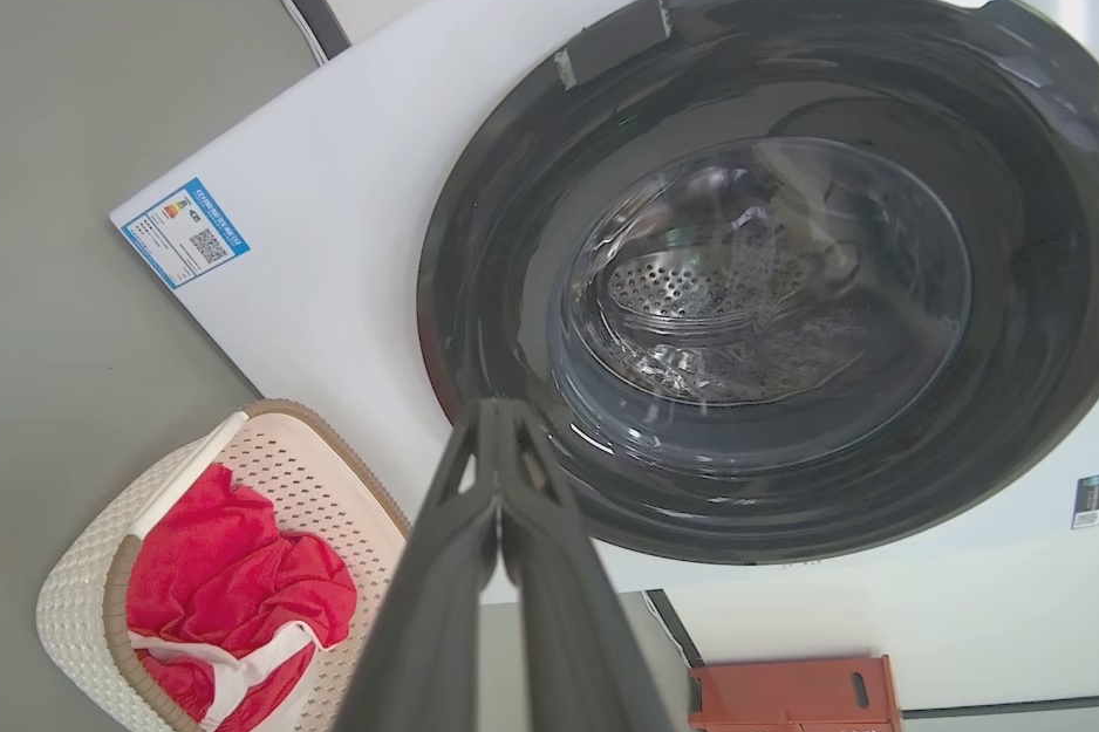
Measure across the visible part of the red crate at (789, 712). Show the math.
Physical size ≈ 44.9 cm
Endpoints: (690, 712), (900, 712)
Size in the image = 900 - 690 = 210 px
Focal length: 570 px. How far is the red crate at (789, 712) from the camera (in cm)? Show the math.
Depth = focal length · physical size / size in the image = 570 · 44.9 / 210 = 121.9 cm
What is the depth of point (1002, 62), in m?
0.269
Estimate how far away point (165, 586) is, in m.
0.424
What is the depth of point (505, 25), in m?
0.335
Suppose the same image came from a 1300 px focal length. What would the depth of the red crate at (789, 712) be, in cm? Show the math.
Depth = focal length · physical size / size in the image = 1300 · 44.9 / 210 = 278.0 cm
